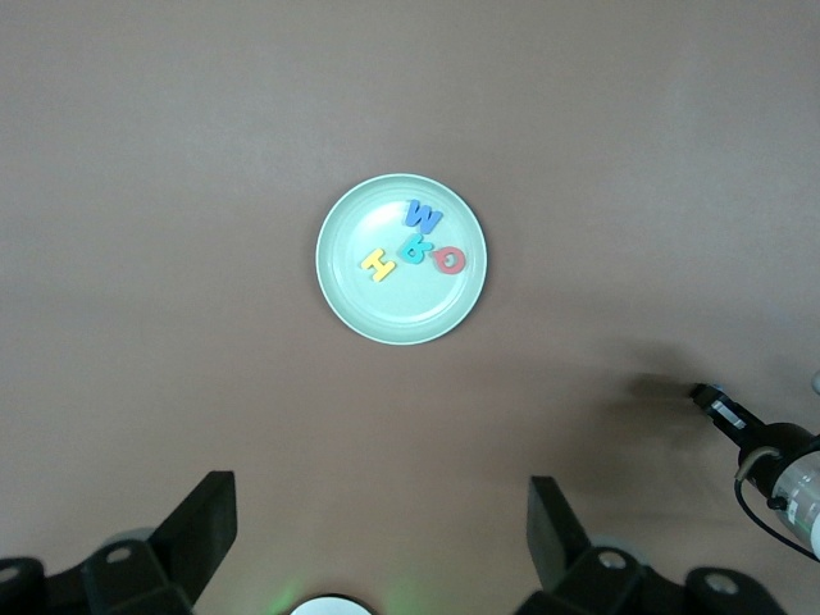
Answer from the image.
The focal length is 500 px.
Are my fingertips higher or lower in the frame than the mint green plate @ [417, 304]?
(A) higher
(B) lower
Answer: B
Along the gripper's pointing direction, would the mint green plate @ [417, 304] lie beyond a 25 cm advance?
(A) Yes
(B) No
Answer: A
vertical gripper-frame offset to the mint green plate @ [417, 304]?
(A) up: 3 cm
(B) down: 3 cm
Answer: A
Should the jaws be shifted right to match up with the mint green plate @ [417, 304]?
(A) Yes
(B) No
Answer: A
